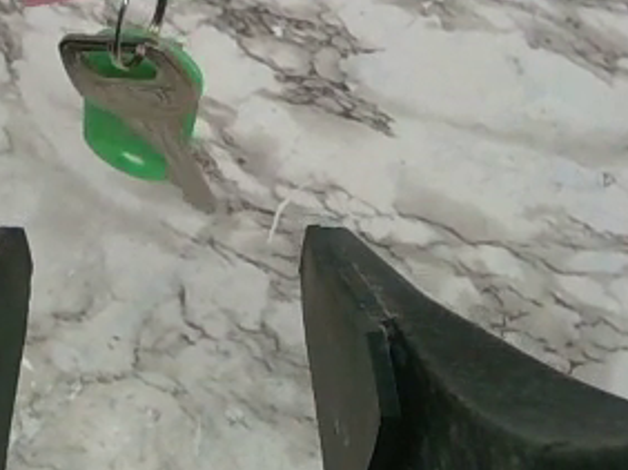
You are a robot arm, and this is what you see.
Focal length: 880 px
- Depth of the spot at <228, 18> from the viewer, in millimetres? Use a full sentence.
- In camera coordinates, the spot at <228, 18> has a depth of 481 mm.
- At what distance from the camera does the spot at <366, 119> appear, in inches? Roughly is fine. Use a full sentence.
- The spot at <366, 119> is at a depth of 18 in.
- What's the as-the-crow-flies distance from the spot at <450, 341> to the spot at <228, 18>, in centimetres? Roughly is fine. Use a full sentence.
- As the crow flies, the spot at <450, 341> to the spot at <228, 18> is 41 cm.
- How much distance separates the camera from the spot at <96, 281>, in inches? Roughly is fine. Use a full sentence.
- The distance between the lens and the spot at <96, 281> is 16 in.
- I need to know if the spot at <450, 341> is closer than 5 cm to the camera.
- no
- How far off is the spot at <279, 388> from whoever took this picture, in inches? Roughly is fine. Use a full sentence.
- The camera sees the spot at <279, 388> at a depth of 15 in.
